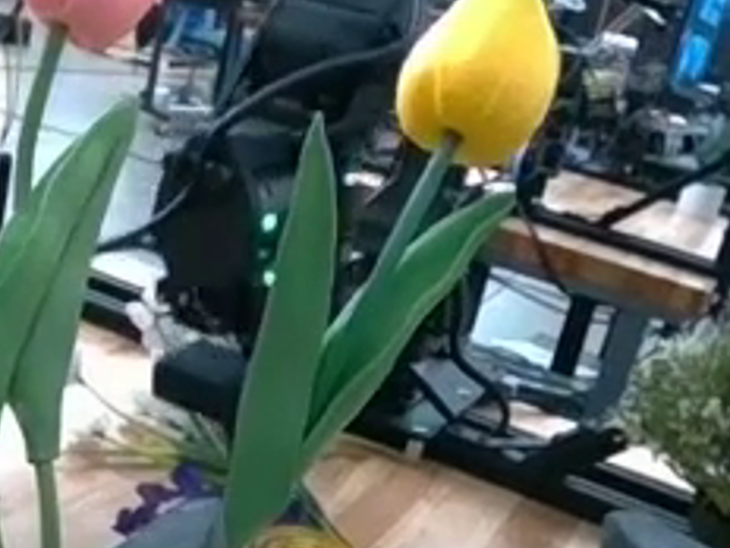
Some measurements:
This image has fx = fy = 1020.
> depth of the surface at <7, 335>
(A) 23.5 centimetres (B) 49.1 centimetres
(A) 23.5 centimetres
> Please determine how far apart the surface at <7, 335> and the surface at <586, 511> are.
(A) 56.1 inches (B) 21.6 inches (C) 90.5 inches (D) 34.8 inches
(B) 21.6 inches
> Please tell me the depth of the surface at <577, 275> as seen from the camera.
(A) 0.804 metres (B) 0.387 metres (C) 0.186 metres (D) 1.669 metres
(D) 1.669 metres
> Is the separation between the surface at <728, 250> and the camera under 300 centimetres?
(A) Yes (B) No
(A) Yes
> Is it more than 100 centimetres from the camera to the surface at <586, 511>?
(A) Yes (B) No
(B) No
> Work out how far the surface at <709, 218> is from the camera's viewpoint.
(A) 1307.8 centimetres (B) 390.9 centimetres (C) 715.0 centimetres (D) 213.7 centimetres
(D) 213.7 centimetres
